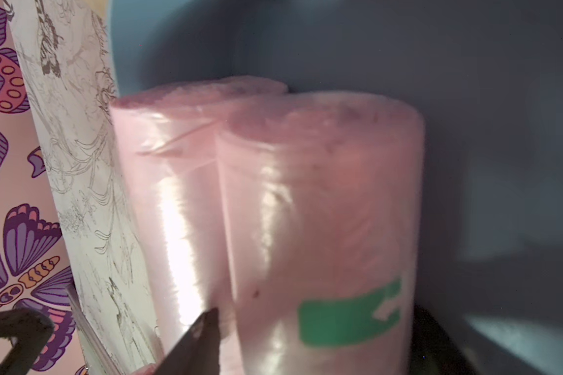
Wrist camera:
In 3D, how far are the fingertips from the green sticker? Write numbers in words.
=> Four centimetres
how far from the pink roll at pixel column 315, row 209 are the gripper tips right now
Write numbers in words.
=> Five centimetres
